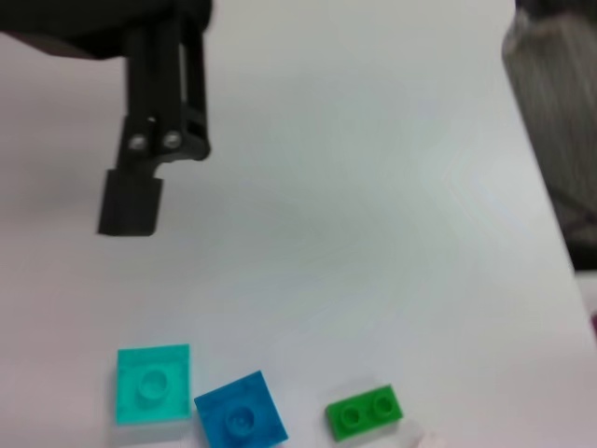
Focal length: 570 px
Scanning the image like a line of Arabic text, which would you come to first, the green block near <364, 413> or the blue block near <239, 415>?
The green block

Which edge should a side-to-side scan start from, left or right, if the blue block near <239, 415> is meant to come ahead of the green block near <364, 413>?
Left

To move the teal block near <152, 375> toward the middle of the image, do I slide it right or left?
Right

